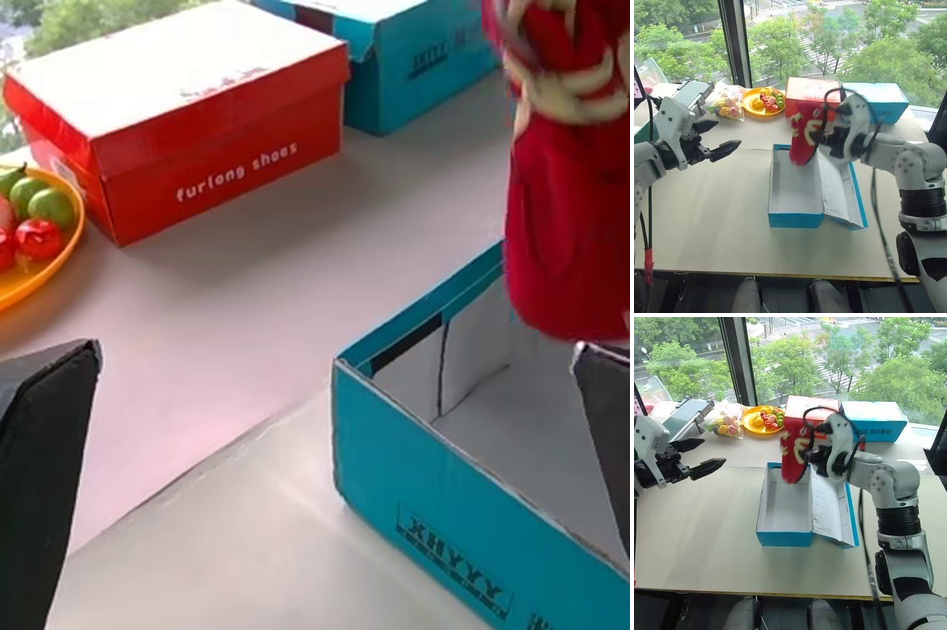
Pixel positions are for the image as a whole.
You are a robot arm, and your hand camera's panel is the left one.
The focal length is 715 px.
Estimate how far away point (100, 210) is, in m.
0.475
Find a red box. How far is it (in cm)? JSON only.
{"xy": [178, 113], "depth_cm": 44.5}
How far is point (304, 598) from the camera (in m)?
0.289
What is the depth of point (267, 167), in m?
0.513
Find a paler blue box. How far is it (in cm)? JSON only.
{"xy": [397, 12], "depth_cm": 50.9}
